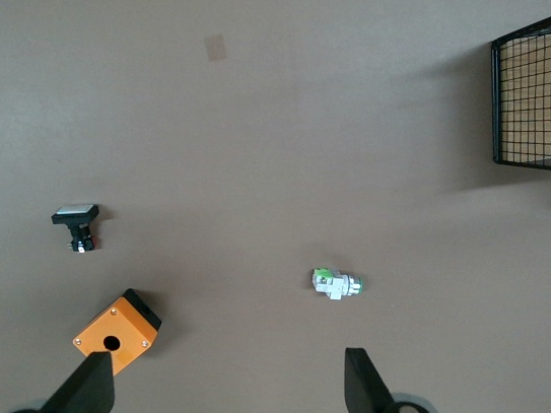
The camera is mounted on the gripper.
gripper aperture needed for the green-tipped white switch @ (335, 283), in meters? My estimate is 0.038 meters.
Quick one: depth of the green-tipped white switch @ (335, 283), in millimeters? Maybe 517 millimeters.
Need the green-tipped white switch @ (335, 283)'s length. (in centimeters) Around 6.9 centimeters long.
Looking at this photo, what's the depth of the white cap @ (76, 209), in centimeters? It's roughly 50.9 centimeters from the lens.
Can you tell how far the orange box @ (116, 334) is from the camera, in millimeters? 498 millimeters, roughly.
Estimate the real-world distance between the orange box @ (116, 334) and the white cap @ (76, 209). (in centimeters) Looks like 16.8 centimeters.
